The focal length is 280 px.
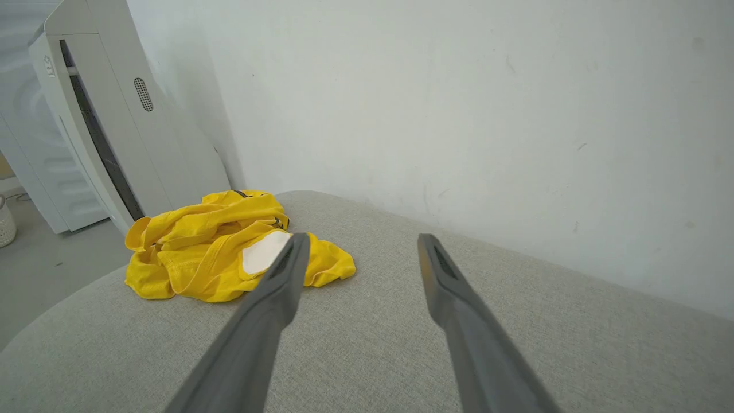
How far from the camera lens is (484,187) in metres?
0.502

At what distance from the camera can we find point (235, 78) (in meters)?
0.810

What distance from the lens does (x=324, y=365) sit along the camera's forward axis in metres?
0.232

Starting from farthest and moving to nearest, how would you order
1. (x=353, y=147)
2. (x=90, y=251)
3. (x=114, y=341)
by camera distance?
(x=90, y=251)
(x=353, y=147)
(x=114, y=341)

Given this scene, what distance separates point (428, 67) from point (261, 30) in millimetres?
444

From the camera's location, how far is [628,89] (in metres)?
0.333

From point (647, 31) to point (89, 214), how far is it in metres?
1.767

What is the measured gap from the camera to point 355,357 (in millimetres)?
236

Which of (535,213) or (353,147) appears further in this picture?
(353,147)

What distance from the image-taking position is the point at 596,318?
0.274 m

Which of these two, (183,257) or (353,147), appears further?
(353,147)

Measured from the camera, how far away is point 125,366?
24.9 cm

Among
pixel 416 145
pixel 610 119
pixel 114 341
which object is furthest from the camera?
pixel 416 145

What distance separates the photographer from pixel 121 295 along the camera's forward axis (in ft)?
1.107

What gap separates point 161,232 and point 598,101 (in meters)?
0.572

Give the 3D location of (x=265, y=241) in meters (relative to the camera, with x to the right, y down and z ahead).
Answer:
(-0.120, 0.044, 0.340)

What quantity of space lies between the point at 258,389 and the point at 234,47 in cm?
89.6

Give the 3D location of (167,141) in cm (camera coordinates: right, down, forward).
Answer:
(-58.3, -18.9, 82.0)

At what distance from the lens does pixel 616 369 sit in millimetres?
221

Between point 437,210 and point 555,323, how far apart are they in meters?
0.336

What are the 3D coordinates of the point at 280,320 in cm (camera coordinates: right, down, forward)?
(-2.4, 3.2, 7.9)

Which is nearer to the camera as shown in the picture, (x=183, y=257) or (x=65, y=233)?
(x=183, y=257)

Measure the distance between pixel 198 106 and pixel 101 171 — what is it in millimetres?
416
